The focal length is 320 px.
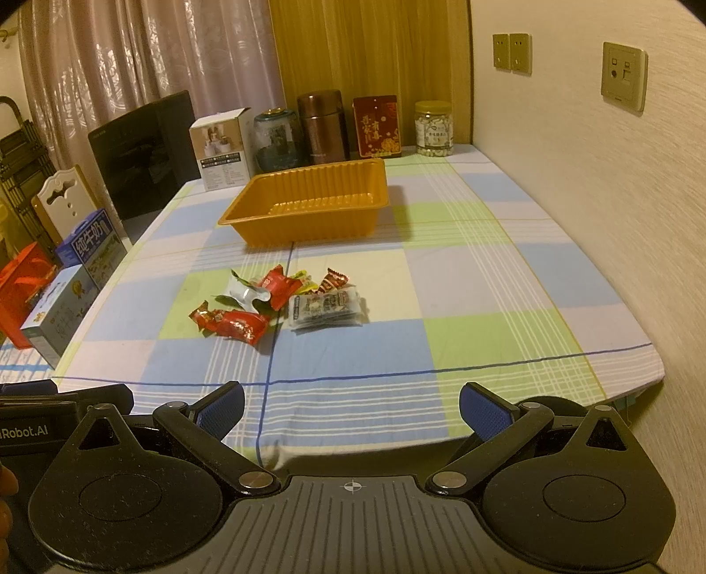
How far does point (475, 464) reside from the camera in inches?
2.44

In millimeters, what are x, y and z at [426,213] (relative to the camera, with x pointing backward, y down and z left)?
(-556, -162, -128)

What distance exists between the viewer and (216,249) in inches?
21.72

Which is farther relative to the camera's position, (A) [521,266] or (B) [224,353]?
(A) [521,266]

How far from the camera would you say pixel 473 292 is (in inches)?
15.75

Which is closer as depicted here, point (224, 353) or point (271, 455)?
point (271, 455)

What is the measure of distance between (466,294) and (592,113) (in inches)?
13.67

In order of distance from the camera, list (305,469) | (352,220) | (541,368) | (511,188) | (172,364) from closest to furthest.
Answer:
(305,469) → (541,368) → (172,364) → (352,220) → (511,188)

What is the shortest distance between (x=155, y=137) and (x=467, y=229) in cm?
95.5

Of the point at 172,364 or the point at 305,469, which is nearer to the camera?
the point at 305,469

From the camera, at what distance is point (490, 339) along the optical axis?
341mm

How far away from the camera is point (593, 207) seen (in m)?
0.393

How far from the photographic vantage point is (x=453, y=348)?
341 millimetres

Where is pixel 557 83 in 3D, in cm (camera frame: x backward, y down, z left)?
(-38.2, -37.5, -34.4)

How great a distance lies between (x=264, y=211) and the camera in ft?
2.065

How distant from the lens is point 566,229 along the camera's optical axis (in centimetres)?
48.1

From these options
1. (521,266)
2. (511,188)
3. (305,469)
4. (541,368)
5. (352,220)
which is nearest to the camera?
(305,469)

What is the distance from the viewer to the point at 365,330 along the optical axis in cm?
37.4

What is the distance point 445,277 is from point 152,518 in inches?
16.65

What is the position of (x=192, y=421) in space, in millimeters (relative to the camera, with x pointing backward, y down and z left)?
(-77, 31, 42)

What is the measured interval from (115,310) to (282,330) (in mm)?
324

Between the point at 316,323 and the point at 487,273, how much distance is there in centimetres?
23.8

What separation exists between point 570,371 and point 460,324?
139mm
